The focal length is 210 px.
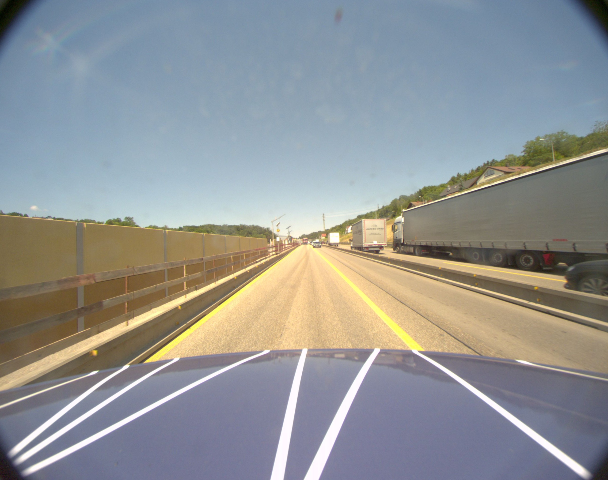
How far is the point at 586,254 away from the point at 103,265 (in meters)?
13.5

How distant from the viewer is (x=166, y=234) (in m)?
13.6

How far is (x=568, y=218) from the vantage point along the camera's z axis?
23.6 feet

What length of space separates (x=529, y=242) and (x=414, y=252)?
909cm

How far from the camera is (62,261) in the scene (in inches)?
307

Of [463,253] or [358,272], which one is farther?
[463,253]

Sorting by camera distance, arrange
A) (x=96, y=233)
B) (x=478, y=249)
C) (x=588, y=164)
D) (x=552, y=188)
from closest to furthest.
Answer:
(x=588, y=164)
(x=552, y=188)
(x=96, y=233)
(x=478, y=249)

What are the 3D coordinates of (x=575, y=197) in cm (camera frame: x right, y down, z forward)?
(887, -148, 702)

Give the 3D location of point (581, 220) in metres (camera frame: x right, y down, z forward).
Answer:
(8.88, -0.70, 6.86)

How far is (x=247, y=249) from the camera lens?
31324 millimetres

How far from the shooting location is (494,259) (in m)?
10.1

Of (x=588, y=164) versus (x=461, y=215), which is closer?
(x=588, y=164)

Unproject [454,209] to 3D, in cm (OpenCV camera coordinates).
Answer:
(885, -192, 1263)

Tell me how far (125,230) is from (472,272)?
16505 mm

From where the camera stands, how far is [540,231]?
316 inches

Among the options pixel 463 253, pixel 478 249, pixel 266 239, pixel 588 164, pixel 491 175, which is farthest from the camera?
pixel 491 175

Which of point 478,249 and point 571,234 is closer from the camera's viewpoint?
point 571,234

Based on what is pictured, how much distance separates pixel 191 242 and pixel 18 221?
9847 mm

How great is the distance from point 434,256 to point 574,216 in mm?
9157

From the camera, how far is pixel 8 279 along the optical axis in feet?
20.9

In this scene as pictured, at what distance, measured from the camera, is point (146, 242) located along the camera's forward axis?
11.9 meters

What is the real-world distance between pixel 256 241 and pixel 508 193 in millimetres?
32974

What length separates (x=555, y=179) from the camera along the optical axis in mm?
7503
